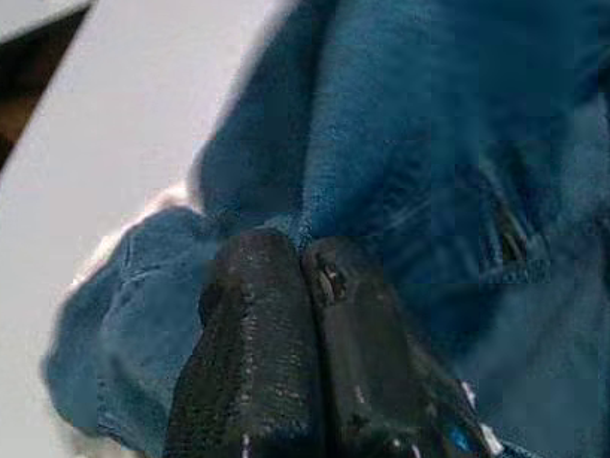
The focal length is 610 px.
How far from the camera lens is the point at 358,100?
105mm

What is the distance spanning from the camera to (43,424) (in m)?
0.384

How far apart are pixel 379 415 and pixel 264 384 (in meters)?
0.012

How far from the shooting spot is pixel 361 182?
0.105 meters

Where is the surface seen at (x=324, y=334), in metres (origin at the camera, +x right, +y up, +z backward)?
(0.002, -0.012, -0.070)

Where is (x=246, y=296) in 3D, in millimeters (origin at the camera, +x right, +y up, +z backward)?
(-7, -8, -71)

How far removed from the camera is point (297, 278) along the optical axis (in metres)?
0.079

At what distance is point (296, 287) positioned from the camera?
2.98 inches

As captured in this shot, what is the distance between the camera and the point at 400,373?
0.065 m

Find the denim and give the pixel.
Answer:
[463,108]

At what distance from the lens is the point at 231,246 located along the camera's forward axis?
0.085 metres

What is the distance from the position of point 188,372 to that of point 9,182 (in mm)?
614

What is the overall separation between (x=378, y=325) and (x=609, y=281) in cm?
18.4

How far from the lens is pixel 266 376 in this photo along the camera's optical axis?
61mm

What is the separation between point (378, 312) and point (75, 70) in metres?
0.711
